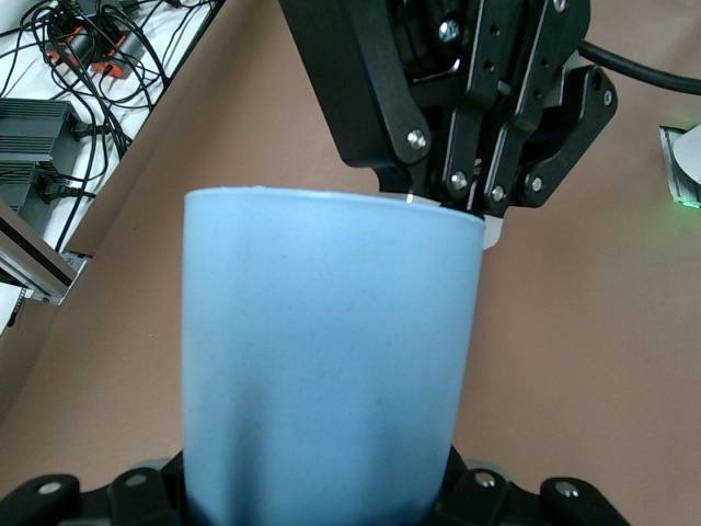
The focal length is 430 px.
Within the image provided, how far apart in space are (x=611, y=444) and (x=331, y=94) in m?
0.603

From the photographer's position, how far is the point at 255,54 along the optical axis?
2.661 feet

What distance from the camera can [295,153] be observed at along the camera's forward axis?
707mm

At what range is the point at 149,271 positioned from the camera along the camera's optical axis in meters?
0.585

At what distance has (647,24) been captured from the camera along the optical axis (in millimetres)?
1015

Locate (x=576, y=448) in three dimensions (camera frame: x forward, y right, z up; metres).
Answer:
(0.537, 0.284, -0.231)

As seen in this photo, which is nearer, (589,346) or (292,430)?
(292,430)

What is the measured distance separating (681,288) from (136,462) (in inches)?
32.08

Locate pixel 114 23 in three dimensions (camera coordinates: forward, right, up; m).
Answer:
(0.783, -0.446, 0.455)

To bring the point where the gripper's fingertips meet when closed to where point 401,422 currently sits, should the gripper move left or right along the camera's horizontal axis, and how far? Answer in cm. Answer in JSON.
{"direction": "right", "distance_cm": 2.1}

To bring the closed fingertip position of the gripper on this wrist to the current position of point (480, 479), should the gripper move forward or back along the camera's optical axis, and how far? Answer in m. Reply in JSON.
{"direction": "back", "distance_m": 0.055}

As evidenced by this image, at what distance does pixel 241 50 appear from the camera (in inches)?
31.95

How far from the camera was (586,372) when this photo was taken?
0.587m

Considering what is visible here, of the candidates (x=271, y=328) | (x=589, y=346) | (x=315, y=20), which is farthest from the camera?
(x=589, y=346)

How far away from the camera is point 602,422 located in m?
0.556

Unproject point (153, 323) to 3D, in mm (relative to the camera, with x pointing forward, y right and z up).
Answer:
(552, -261, -73)

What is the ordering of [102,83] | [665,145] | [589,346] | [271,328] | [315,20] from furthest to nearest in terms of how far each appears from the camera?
[665,145], [102,83], [589,346], [315,20], [271,328]

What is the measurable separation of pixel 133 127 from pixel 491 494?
75.8cm

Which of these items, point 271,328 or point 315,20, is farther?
point 315,20

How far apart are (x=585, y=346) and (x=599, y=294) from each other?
97 millimetres

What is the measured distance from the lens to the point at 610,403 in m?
0.569

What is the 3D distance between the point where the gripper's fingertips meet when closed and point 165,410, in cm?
41.8

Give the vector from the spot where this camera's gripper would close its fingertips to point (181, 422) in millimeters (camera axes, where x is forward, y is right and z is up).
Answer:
(339, -195, -122)

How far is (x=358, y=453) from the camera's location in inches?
3.58

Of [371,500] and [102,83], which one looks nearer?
[371,500]
